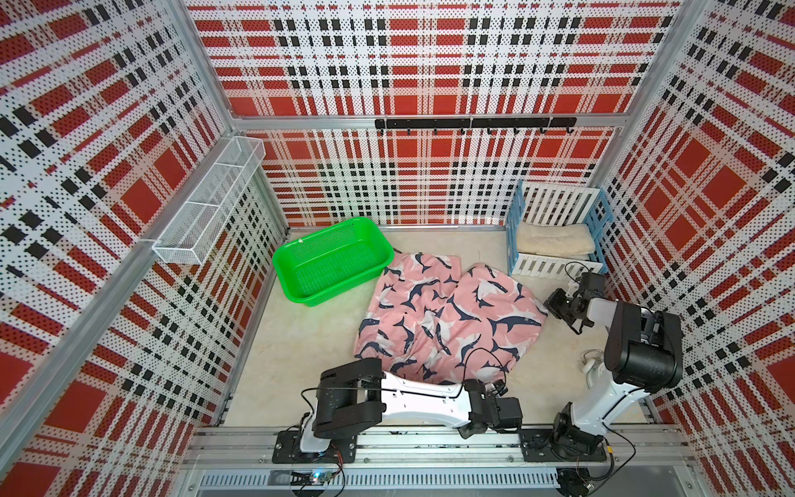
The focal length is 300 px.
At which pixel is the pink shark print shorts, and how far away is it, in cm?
(422, 315), 96.7 cm
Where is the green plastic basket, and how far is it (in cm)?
(320, 267), 111.0 cm
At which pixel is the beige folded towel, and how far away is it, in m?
(532, 238), 1.142 m
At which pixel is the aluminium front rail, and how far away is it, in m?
(377, 447), 0.759 m
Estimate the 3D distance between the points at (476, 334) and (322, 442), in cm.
56.9
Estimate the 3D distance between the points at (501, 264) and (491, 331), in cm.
28.1
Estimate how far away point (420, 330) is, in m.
0.935
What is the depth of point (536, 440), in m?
0.749
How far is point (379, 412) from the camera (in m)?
0.429
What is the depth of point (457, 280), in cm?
104.5
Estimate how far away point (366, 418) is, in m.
0.419
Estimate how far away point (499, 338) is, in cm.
93.3
